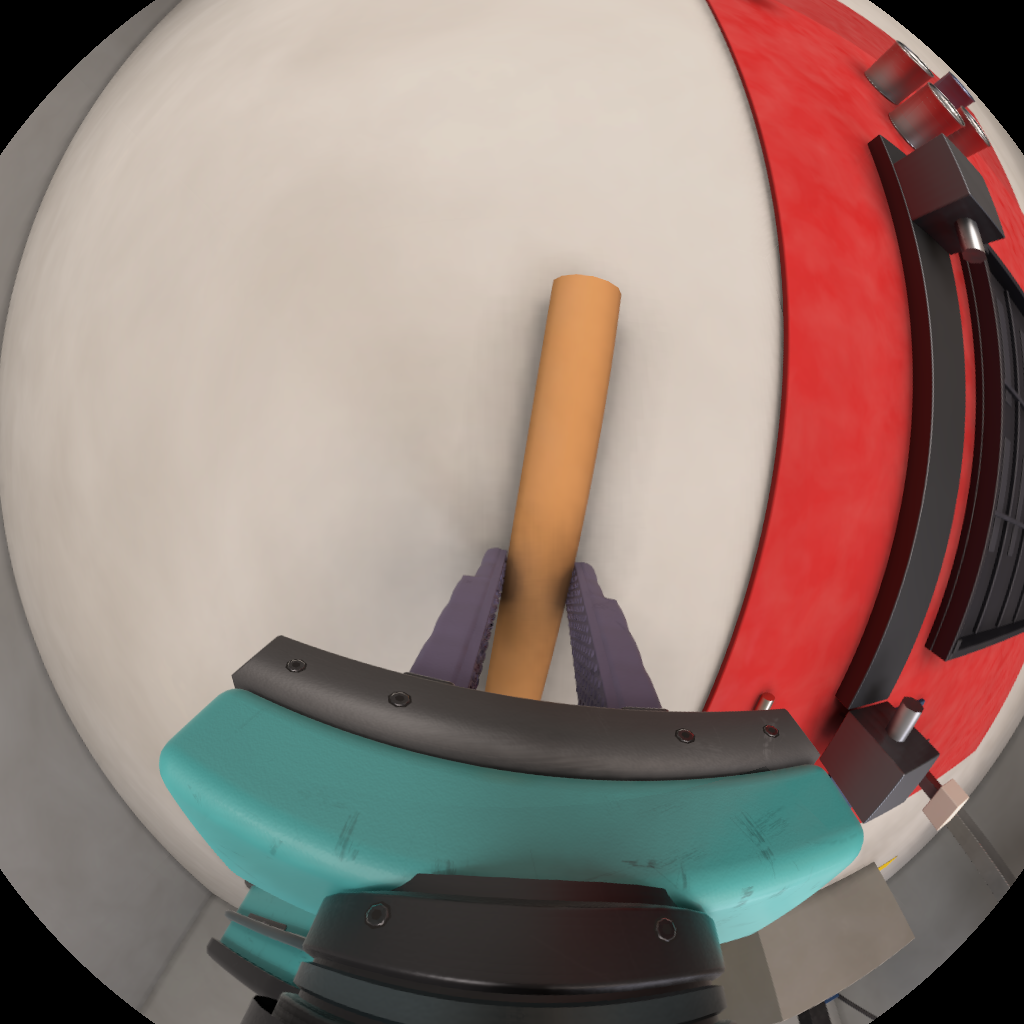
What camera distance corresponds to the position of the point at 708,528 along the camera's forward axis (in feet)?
0.697

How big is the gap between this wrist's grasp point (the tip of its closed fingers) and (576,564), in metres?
0.023

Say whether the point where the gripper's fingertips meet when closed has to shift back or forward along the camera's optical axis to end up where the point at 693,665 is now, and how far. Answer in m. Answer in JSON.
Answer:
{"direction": "forward", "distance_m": 0.028}

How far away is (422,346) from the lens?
20.3 cm

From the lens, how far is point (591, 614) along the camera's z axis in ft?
0.460

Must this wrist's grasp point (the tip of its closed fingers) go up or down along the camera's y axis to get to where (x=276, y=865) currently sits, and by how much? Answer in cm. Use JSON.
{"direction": "down", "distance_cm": 1.7}

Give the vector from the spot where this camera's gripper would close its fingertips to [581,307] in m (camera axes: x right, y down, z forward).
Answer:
(0.018, -0.129, -0.051)

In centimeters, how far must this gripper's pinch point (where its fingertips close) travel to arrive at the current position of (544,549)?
3.2

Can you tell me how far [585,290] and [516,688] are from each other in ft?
0.688

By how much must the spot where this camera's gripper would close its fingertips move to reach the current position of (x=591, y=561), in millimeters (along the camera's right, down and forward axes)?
(34, -5, 17)

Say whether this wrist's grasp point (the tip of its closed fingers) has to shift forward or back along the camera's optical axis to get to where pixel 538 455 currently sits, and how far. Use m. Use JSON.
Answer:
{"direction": "back", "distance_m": 0.032}

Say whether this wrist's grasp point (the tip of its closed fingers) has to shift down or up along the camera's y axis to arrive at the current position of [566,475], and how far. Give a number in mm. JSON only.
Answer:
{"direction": "up", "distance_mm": 52}

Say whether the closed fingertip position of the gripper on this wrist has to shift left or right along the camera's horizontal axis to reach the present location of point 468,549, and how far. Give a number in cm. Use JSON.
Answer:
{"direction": "left", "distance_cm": 4.0}

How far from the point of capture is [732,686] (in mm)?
224

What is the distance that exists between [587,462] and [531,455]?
27mm

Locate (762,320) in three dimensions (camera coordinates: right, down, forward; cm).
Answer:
(16.0, -12.2, 18.1)

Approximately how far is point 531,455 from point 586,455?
1.02 inches

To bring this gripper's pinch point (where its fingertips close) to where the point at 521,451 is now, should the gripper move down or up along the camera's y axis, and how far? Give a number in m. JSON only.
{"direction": "up", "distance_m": 0.069}

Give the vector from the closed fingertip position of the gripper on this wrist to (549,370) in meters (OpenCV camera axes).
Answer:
(0.004, -0.101, -0.039)

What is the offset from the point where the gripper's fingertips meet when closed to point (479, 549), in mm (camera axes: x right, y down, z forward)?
(-33, -12, 21)
